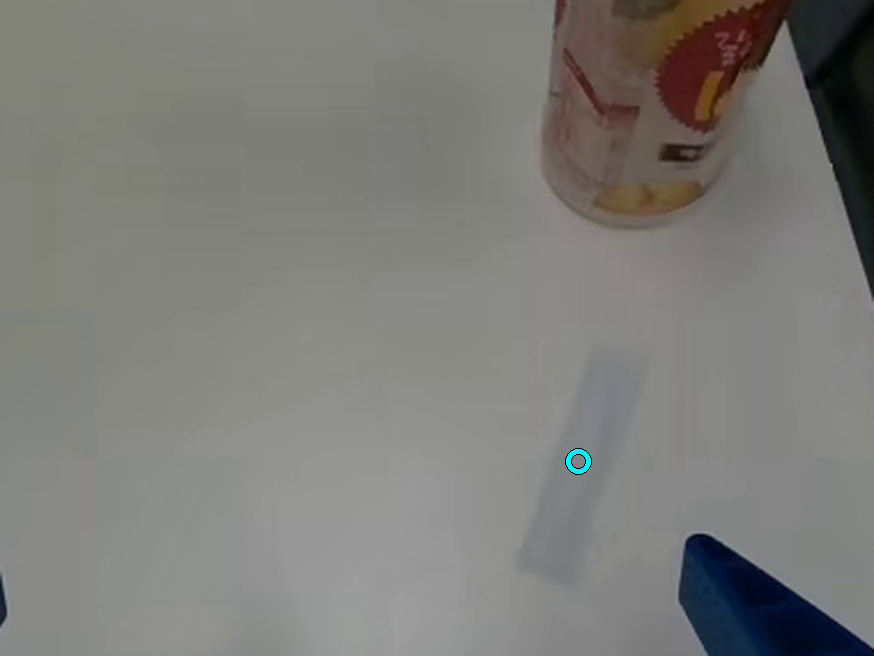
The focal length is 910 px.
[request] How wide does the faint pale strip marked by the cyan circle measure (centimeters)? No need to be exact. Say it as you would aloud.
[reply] two centimetres
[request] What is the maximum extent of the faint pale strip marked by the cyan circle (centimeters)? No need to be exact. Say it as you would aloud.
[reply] eight centimetres
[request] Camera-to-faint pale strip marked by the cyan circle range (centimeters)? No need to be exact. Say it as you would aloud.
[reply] thirty centimetres
